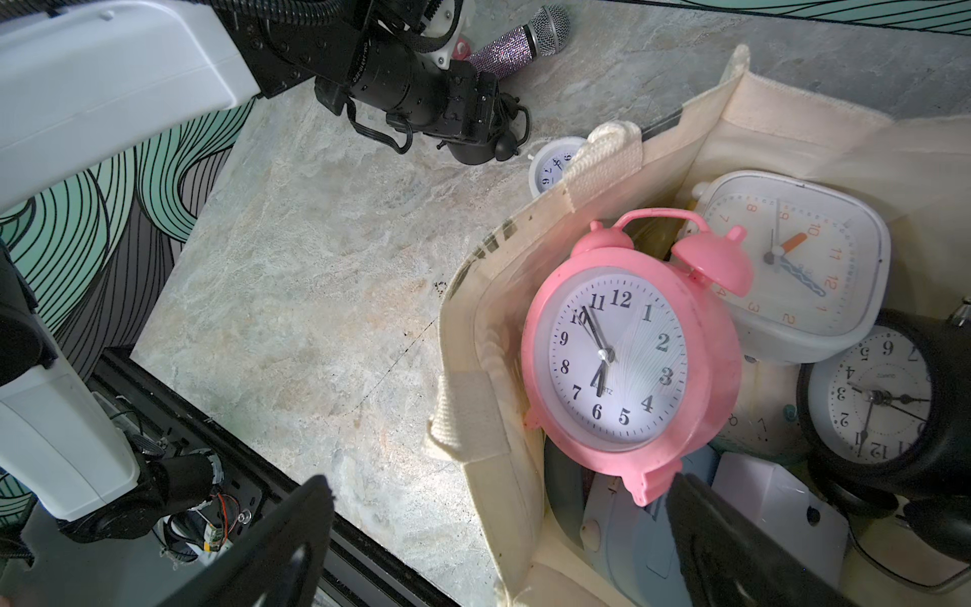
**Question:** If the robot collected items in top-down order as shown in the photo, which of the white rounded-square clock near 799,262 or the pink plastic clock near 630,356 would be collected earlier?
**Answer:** the white rounded-square clock

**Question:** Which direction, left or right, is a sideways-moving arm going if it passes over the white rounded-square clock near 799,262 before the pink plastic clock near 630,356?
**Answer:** left

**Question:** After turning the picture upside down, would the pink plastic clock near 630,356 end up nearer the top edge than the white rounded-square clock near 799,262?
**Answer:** yes

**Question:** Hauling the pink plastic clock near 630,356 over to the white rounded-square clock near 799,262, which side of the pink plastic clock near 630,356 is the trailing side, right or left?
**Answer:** left

